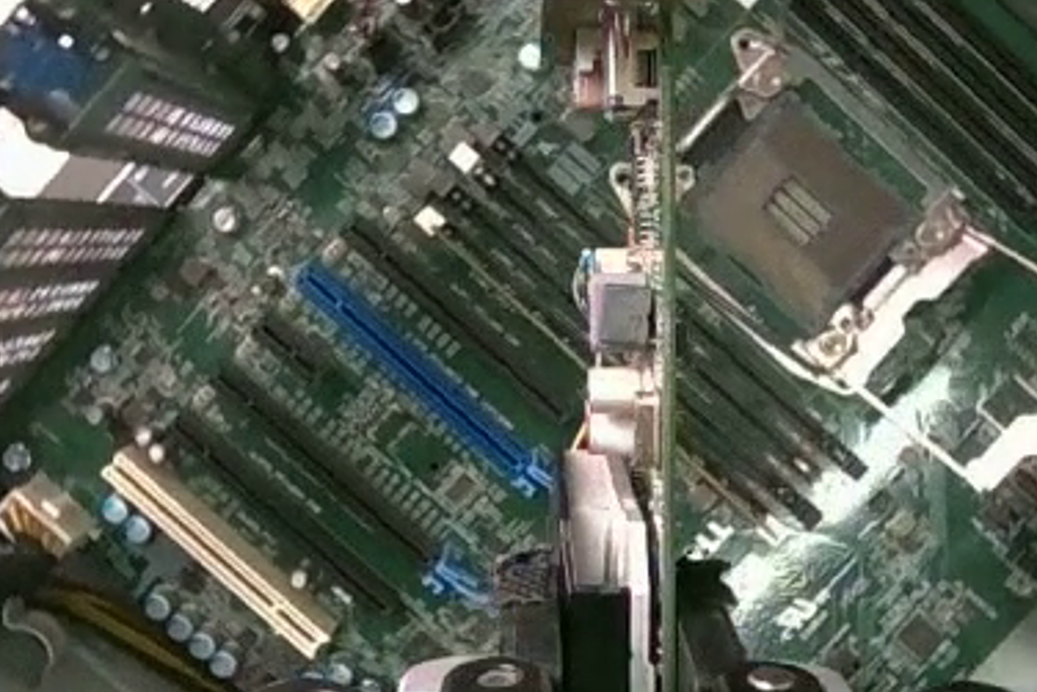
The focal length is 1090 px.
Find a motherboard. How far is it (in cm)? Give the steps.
Location: (950, 351)
Opposite edges: (263, 32), (987, 653)
Span in the image = √((987 − 263)² + (653 − 32)²) = 954 px
True span ≈ 29.8 cm
Depth = focal length × true span ÷ span in the image = 1090 × 29.8 ÷ 954 = 34.0 cm
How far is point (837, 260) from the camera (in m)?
0.34
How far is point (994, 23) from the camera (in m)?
0.34
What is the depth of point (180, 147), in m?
0.30
